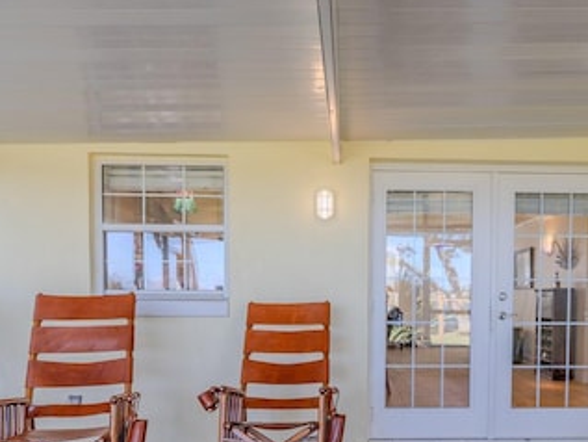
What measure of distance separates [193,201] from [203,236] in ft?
0.85

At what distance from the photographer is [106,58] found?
7.79 feet

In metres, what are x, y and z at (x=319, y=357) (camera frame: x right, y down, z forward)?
(0.19, 0.94, 3.37)

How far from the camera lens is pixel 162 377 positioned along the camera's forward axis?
3.50m

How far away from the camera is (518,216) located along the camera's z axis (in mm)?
3443

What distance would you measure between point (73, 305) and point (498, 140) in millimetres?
2906

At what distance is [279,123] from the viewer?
3163 mm

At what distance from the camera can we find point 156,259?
370 centimetres

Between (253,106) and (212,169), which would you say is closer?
(253,106)

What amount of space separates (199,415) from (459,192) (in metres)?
2.40

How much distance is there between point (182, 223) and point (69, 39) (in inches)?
65.7

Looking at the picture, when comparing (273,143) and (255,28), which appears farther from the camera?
(273,143)

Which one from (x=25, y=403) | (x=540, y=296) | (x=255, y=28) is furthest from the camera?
(x=540, y=296)

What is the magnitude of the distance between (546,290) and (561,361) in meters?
0.52

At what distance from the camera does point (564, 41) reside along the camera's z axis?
200 centimetres

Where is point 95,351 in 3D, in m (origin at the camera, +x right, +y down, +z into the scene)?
(-1.14, 0.78, 3.05)

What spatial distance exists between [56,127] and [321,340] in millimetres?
2100

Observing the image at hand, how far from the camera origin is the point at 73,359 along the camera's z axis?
3.53m

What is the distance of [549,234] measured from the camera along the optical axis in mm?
3400

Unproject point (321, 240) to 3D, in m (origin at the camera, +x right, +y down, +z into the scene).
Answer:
(0.21, 0.15, 3.47)

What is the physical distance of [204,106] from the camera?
2.94 metres

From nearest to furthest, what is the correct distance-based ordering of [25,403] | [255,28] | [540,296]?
[255,28] → [25,403] → [540,296]
